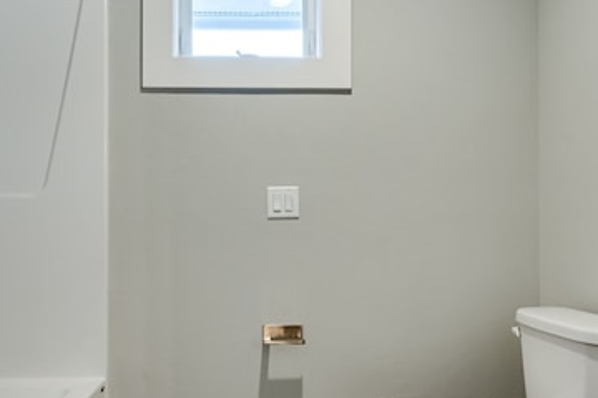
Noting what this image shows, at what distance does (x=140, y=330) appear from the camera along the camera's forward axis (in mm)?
1753

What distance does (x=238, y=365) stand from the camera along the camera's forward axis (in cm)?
178

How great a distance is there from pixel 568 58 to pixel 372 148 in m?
0.71

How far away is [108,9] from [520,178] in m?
1.66

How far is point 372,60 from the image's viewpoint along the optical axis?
1.94 m

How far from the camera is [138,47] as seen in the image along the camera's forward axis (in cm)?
185

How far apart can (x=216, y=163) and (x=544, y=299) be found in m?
1.32

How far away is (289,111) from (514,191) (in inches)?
35.3

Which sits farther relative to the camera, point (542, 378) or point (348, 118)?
point (348, 118)

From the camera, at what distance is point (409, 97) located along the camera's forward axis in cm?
194

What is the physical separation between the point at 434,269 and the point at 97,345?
1.28 meters

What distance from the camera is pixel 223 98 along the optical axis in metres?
1.86

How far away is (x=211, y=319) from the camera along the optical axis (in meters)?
1.78

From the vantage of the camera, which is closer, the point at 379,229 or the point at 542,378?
the point at 542,378

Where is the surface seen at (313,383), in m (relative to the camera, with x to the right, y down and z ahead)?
(0.05, 0.69, 1.80)

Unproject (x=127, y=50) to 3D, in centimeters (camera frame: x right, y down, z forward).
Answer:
(-64, -55, 184)

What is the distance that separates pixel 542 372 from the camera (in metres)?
1.45

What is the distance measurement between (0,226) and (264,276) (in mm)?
981

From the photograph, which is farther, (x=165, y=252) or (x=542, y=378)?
(x=165, y=252)

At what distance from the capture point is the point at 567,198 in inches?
70.0

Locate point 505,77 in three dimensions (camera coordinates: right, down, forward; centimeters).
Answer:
(77, -45, 198)
